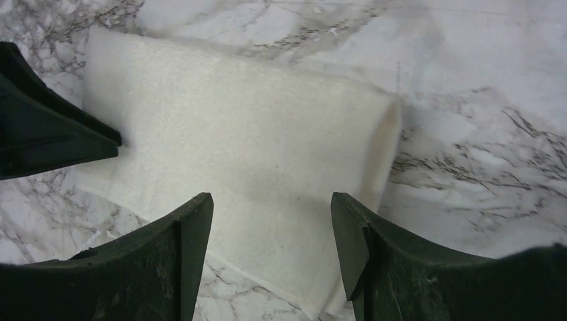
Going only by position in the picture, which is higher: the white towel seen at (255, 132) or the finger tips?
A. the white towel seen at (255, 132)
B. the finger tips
A
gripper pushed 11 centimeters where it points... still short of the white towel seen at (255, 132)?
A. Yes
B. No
B
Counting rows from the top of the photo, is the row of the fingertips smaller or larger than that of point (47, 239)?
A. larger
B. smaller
B
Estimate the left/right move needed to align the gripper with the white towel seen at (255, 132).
left: 14 millimeters
